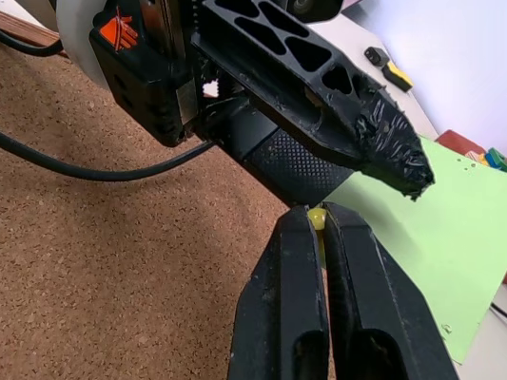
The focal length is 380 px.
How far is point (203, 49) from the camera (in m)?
0.108
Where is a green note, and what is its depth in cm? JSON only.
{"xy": [454, 238], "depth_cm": 11.9}
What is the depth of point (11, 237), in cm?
15.7
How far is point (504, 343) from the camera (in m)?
0.385
